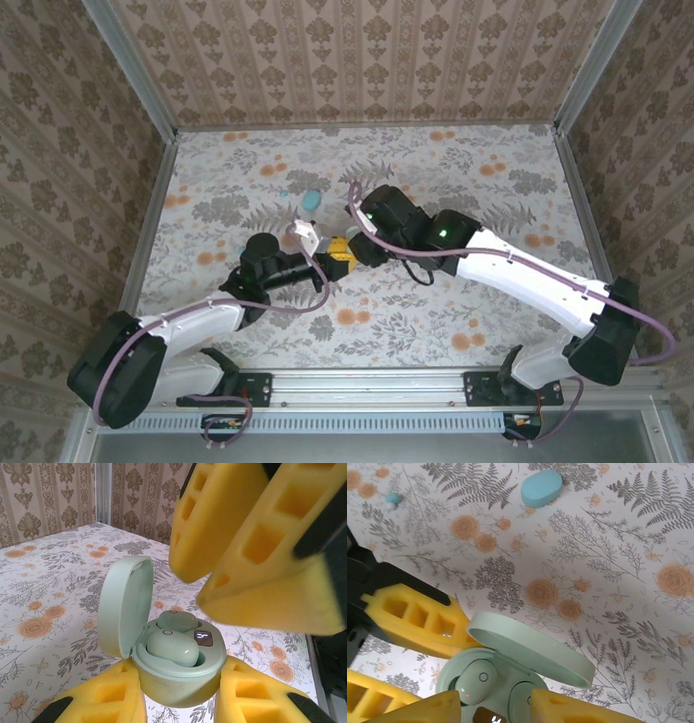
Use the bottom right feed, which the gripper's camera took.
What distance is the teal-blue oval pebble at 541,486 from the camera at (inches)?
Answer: Approximately 13.4 in.
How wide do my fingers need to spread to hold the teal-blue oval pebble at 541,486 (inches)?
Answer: I'd estimate 2.4 in.
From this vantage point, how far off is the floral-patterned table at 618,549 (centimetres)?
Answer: 33.4 cm or so.
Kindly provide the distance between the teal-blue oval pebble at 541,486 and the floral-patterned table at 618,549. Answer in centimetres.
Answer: I'd say 13.5 cm.
